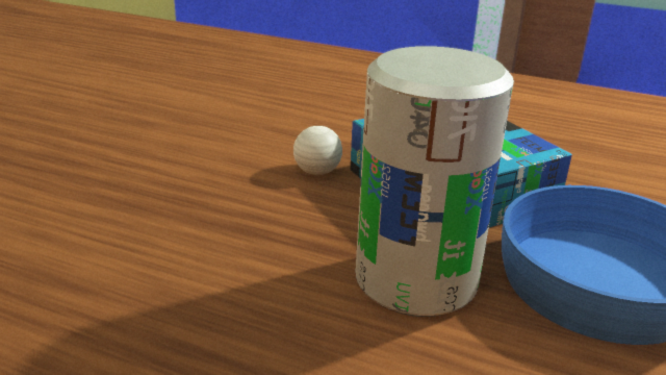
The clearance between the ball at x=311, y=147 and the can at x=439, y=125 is 8.8 cm.
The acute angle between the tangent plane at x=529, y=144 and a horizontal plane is 0 degrees.
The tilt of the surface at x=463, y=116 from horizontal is 90 degrees.
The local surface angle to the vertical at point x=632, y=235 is 19 degrees.
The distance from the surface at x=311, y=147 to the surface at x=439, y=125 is 17.5 cm.
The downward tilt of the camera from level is 29 degrees.
